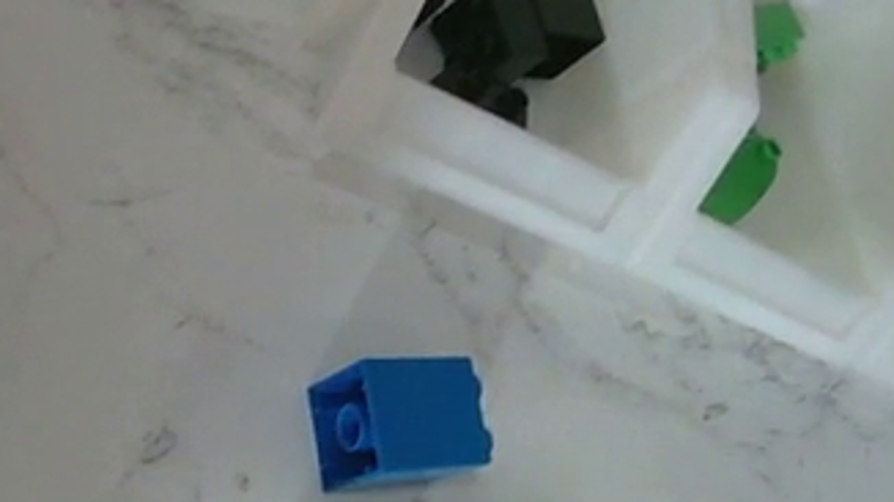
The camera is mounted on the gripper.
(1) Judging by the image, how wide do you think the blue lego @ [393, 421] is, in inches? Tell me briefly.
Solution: About 1.3 in.
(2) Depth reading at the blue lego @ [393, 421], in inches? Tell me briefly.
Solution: About 11.5 in from the camera.
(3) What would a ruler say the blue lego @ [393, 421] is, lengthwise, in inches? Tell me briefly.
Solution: 1.9 in or so.
